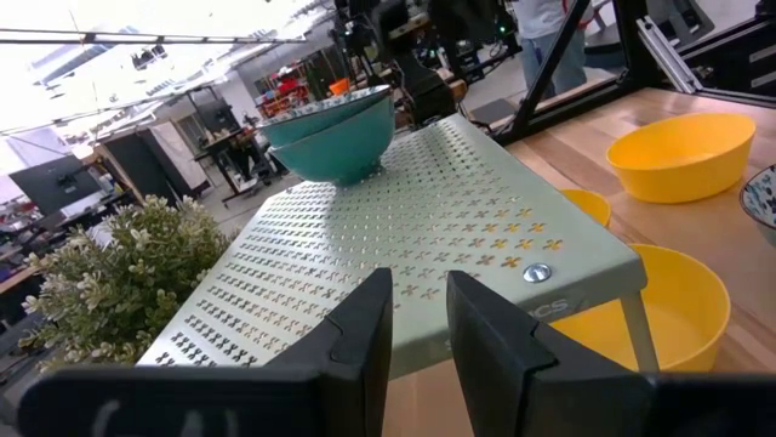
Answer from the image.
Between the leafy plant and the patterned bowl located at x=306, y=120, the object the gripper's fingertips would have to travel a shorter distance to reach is the patterned bowl.
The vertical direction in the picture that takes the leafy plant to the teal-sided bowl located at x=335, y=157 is up.
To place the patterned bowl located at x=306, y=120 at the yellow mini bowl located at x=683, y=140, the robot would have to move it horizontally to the right in the image.
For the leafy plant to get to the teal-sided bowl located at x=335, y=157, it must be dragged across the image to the right.
